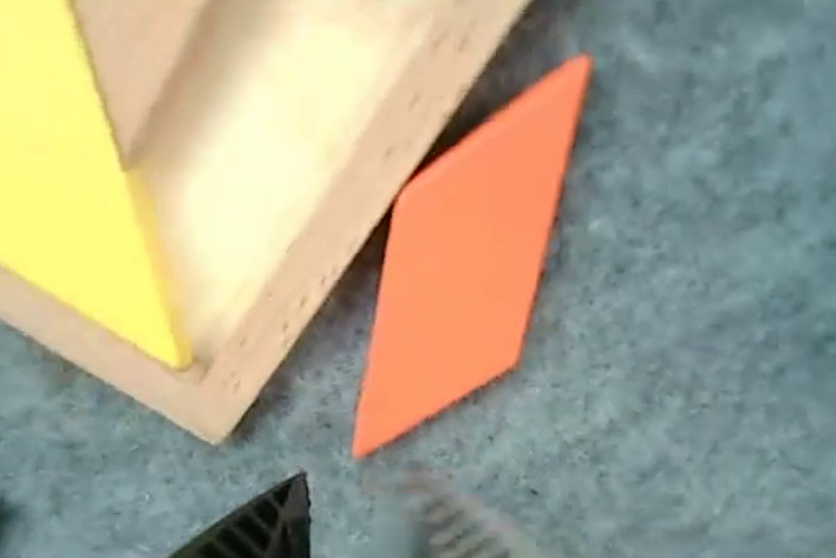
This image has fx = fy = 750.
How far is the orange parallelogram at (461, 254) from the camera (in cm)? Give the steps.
Real size ≈ 2.5 cm
Edges: (388, 236), (540, 274)
Size in pixels = √((540 - 388)² + (274 - 236)²) = 157 px
Depth = focal length × real size / size in pixels = 750 × 2.5 / 157 = 11.9 cm
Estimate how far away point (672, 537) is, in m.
0.151
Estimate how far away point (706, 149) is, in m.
0.122
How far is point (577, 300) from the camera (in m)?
0.133
